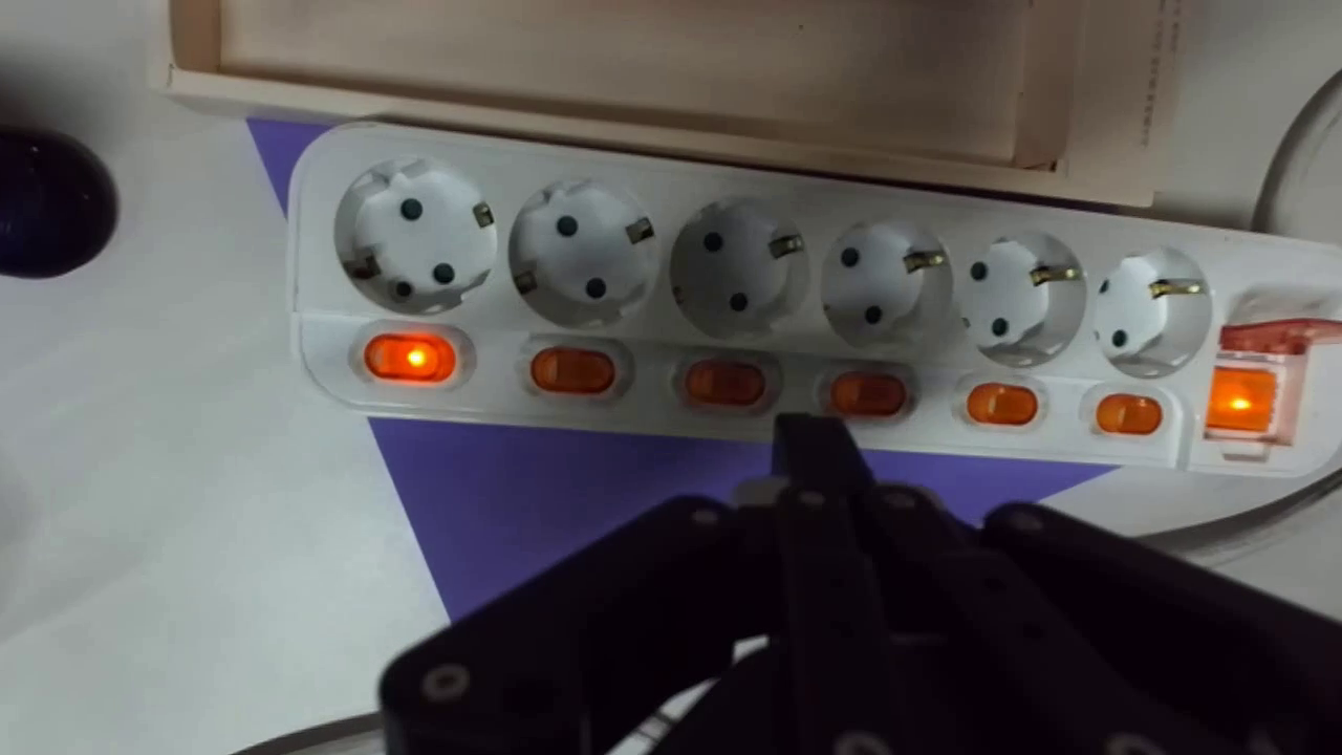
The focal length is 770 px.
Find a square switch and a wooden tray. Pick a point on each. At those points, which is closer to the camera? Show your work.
Square switch: at (1242, 398), depth ≈ 24.1 cm
Wooden tray: at (651, 133), depth ≈ 21.1 cm
Comparison: 21.1 < 24.1
Answer: wooden tray
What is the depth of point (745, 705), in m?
0.09
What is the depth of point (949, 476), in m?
0.27
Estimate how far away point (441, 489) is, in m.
0.24
